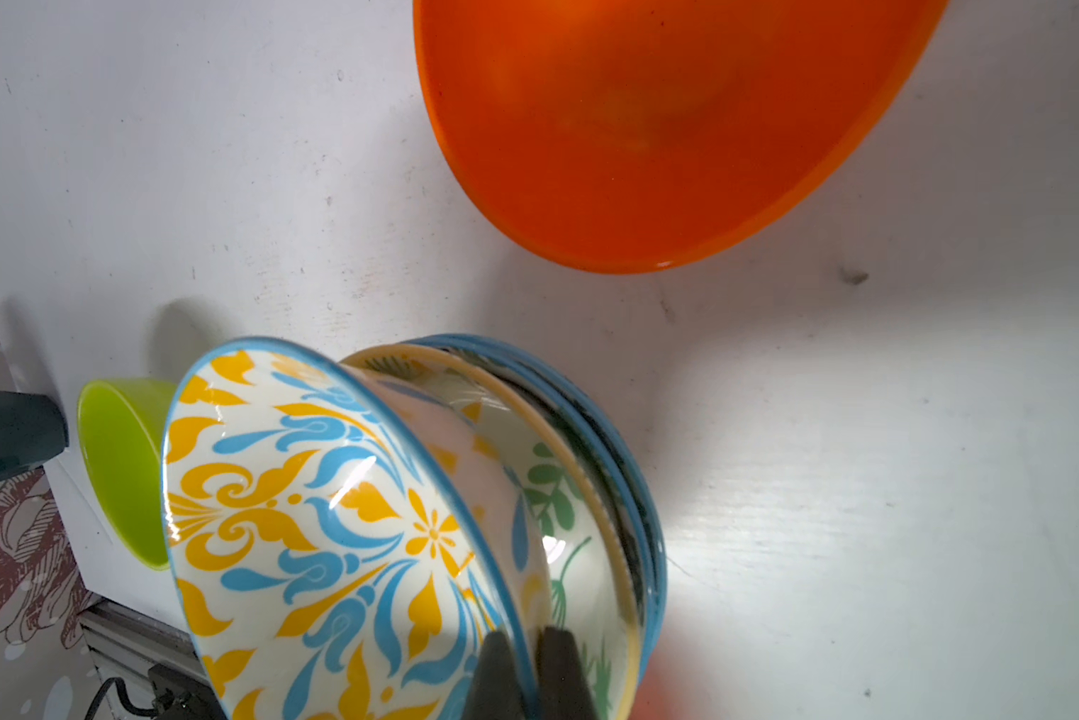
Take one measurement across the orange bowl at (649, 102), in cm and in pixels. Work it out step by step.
Actual size ≈ 9.9 cm
Edges: (430, 118), (878, 118)
Size in the image = 878 - 430 = 448 px
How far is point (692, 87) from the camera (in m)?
0.136
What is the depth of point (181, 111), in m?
0.269
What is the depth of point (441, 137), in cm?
12.7
